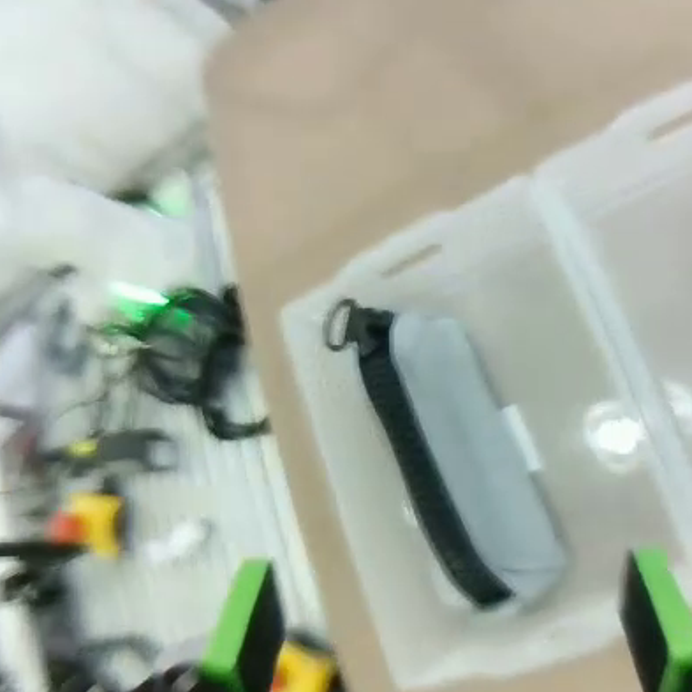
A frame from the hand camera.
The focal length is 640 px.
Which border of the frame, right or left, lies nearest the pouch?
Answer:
right
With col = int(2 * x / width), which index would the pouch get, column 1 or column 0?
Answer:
column 1
